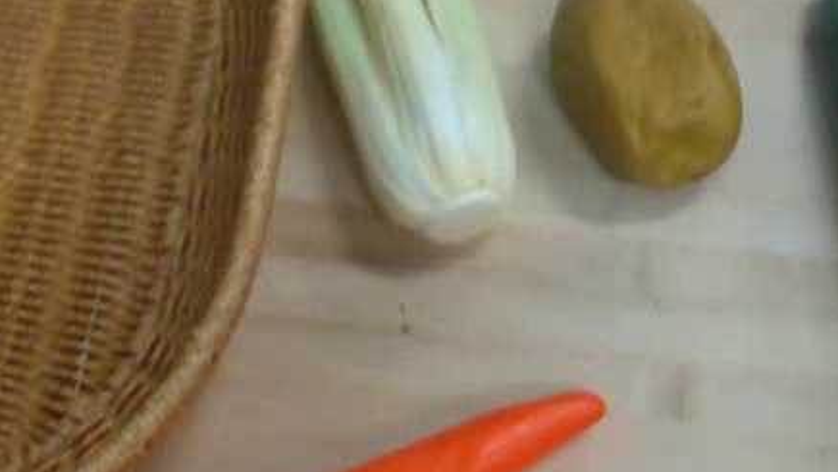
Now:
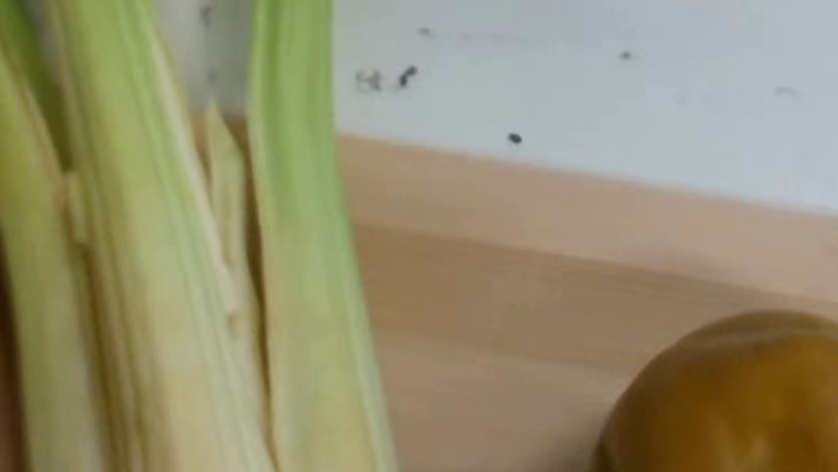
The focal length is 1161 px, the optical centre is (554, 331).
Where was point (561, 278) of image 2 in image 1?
out of view
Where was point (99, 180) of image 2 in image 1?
out of view
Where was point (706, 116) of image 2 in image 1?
out of view
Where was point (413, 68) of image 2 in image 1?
out of view
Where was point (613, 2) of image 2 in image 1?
out of view
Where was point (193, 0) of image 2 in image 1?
out of view
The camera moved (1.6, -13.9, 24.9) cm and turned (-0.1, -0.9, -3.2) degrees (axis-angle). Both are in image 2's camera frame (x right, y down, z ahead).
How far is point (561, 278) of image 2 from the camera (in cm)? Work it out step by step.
In image 1: out of view, so can't triangulate
Depth ≈ 24.5 cm
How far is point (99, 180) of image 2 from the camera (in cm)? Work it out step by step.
In image 1: out of view, so can't triangulate
Depth ≈ 20.8 cm
